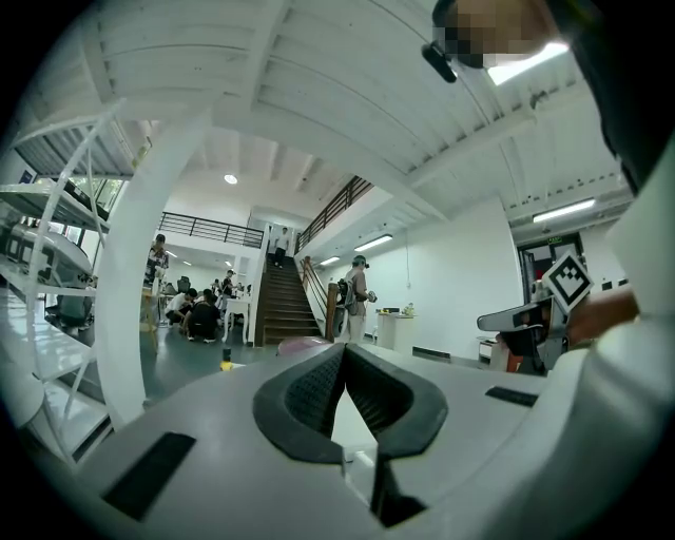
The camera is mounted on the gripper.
<question>How much distance separates the camera from the spot at (345, 410)?</question>
<answer>In this image, the depth of the spot at (345, 410) is roughly 0.49 metres.</answer>
<question>Compare the spot at (398, 281) with the spot at (256, 239): which one is closer to the camera?</question>
<answer>The nearer to the camera, of the spot at (398, 281) and the spot at (256, 239), is the spot at (398, 281).</answer>
<question>Could you work out the distance between the spot at (345, 410) and the spot at (313, 136)?</question>
<answer>The 3D distance between the spot at (345, 410) and the spot at (313, 136) comes to 2.04 metres.</answer>
<question>Along the viewing direction, how far away is the spot at (313, 136)?</question>
<answer>The picture puts the spot at (313, 136) at a depth of 1.30 metres.</answer>
<question>Is it the spot at (314, 188) or the spot at (400, 288) that's closer to the camera?</question>
<answer>Between the spot at (314, 188) and the spot at (400, 288), the one that comes first in depth is the spot at (400, 288).</answer>
